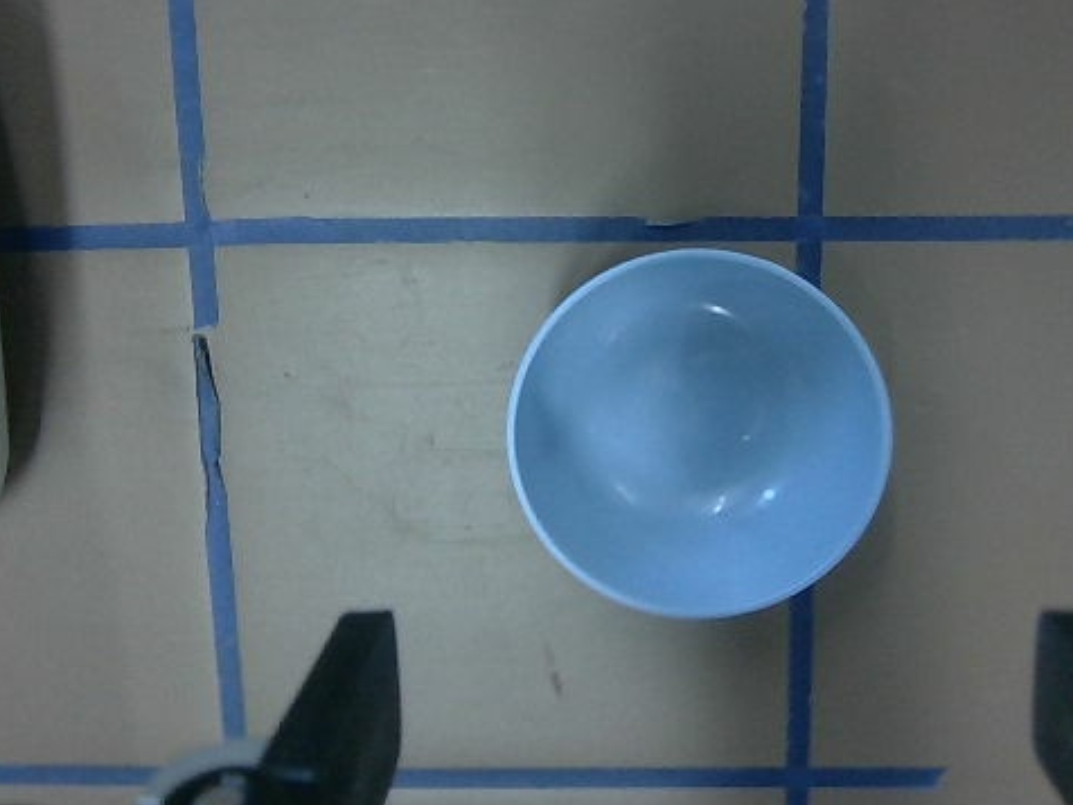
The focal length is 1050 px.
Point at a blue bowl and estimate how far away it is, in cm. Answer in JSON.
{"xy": [697, 425], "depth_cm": 42.6}
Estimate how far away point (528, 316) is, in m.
0.428
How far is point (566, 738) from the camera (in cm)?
45.9
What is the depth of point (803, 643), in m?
0.450
